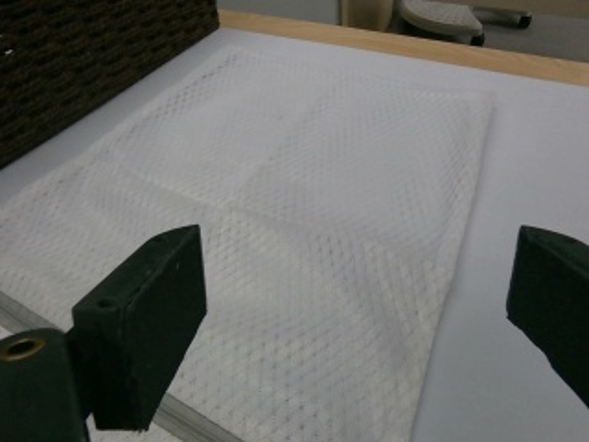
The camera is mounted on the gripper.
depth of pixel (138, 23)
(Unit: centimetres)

37.1

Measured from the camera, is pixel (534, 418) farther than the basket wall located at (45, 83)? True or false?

false

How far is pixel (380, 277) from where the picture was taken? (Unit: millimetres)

212

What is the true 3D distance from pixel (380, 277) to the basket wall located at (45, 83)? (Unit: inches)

11.5

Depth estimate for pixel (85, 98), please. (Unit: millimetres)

348

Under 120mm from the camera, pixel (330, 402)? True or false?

false

